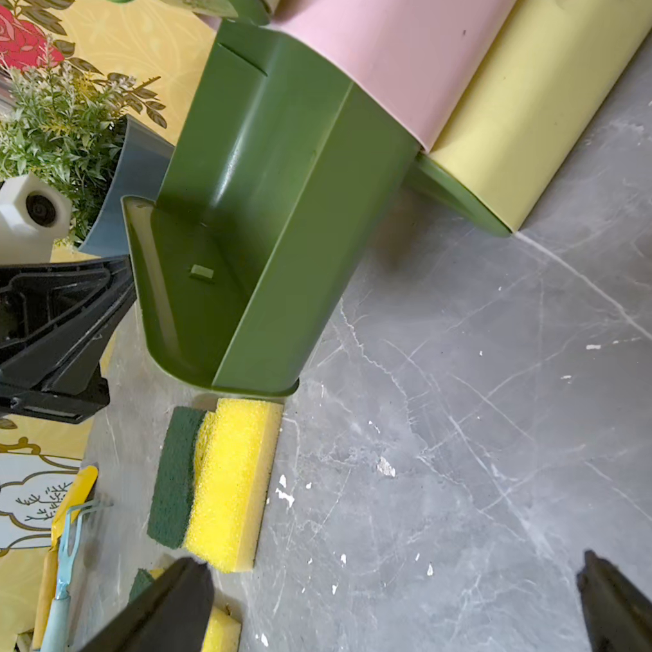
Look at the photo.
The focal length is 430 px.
**If tape were laid horizontally from the left edge of the picture, which would it reach using less tape, the pale sponge seen at <233, 466> or the potted plant seen at <65, 136>?**
the potted plant

**With a barrier placed midway between the pale sponge seen at <233, 466> and the potted plant seen at <65, 136>, which side of it in the image, left or right, would the arm reach to grab the pale sponge seen at <233, 466>?**
right

